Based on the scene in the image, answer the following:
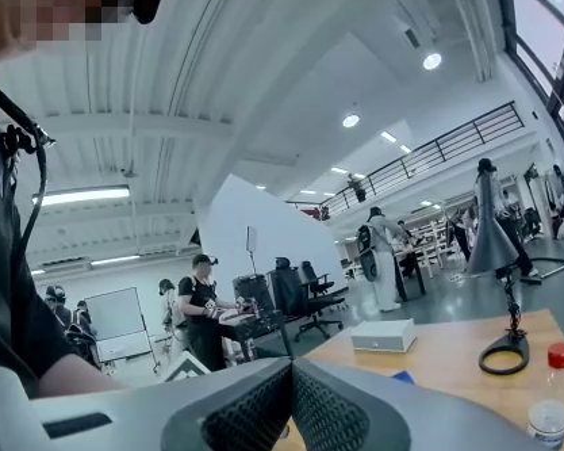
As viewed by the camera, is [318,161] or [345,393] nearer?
[345,393]

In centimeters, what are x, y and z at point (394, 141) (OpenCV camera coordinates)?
(316.7, -252.7, 536.5)

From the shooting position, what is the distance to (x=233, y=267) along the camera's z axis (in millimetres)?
3348

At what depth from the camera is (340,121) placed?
4.57m

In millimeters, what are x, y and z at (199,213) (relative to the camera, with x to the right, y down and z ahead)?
(-1422, -234, 3470)

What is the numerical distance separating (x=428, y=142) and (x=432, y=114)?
826 mm

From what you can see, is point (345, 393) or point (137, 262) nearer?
point (345, 393)

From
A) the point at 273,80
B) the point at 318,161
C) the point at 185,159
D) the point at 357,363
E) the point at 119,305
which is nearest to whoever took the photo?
the point at 357,363

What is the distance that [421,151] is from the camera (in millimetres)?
4959

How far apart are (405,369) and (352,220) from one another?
17.511 ft

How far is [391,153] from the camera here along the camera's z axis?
5.58 metres

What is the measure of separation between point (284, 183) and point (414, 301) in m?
3.90

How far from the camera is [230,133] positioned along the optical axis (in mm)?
2272

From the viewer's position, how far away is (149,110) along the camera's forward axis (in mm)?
1730

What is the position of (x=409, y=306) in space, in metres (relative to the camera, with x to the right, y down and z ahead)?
(1.693, 1.033, 2.267)

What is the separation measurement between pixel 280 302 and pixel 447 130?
597.4 centimetres

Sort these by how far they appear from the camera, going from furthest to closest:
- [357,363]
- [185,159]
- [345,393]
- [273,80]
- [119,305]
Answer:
[119,305] → [185,159] → [273,80] → [357,363] → [345,393]

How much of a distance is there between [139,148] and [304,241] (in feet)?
11.20

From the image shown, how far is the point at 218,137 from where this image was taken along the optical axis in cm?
217.5

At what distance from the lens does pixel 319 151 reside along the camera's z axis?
16.864ft

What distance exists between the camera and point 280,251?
398.4cm

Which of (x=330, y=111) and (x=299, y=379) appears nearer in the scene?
(x=299, y=379)

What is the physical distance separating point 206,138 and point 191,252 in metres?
3.30
